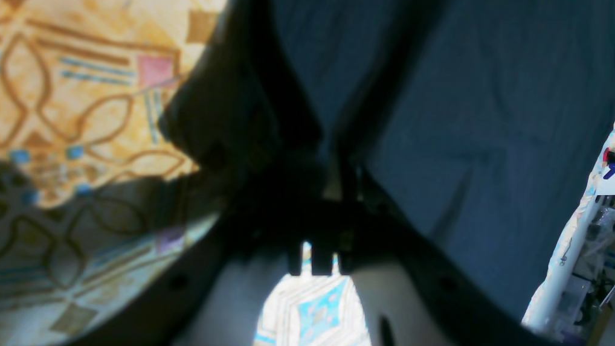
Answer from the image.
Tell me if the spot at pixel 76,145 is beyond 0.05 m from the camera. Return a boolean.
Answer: true
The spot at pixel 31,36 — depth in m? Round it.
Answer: 0.07
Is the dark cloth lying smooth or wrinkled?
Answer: It's wrinkled, with visible creases and folds.
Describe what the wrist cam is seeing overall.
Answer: Dark navy or black cloth covers most of the frame, with a blurry black shape in the middle. Patterned fabric or surface shows around it, yellowish with outlined petal shapes on the left and white with colored bits at the bottom and right.
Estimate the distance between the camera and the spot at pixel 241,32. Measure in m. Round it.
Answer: 0.09
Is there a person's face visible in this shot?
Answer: No, there's no face in view.
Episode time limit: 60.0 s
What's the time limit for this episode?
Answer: 60.0 s
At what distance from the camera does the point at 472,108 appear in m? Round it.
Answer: 0.19
